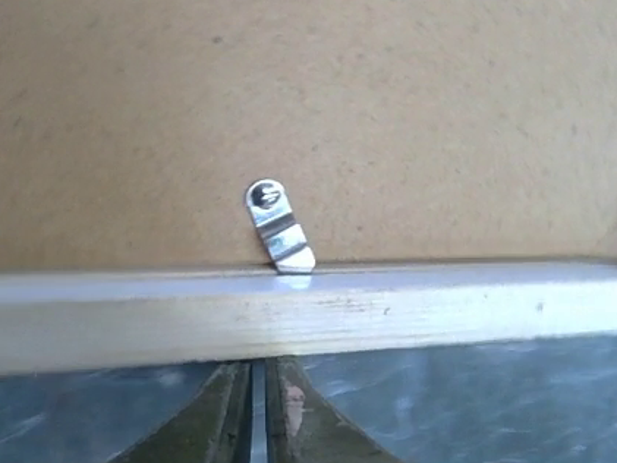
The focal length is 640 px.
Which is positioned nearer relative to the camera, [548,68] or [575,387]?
[548,68]

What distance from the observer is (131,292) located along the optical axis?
5.20 inches

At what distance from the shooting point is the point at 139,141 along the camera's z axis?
123mm

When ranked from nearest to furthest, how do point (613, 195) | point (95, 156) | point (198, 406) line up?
1. point (198, 406)
2. point (95, 156)
3. point (613, 195)

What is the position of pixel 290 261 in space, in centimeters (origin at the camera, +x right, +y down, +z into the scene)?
(-0.4, 0.7, 14.4)

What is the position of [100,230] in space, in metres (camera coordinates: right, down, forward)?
(-0.043, 0.000, 0.128)

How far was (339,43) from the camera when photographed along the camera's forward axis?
131 mm

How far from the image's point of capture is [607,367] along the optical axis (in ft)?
0.629

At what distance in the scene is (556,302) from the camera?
170 mm

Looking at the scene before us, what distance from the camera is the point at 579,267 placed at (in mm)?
174

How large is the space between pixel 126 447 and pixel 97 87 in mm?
86

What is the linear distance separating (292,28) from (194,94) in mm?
23

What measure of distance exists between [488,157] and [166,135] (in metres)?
0.076

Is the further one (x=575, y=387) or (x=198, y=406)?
(x=575, y=387)

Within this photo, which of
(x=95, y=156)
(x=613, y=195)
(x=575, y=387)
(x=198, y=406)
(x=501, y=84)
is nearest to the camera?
(x=198, y=406)

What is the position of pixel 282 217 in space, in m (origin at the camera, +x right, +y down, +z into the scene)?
(-0.006, -0.003, 0.140)

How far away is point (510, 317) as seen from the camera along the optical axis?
0.166 meters

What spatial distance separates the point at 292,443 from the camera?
0.277 ft

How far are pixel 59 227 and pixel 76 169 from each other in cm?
1.3

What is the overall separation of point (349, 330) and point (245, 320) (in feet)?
0.084

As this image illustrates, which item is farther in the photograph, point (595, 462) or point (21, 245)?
point (595, 462)

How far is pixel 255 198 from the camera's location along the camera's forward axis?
5.39 inches

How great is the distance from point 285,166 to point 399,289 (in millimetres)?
41
